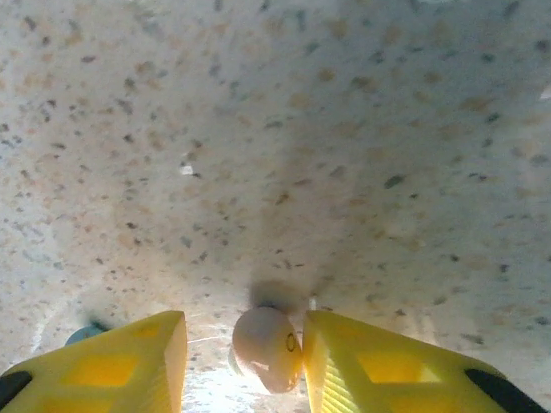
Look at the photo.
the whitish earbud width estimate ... 1.6 cm.
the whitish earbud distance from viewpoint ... 8.5 cm.
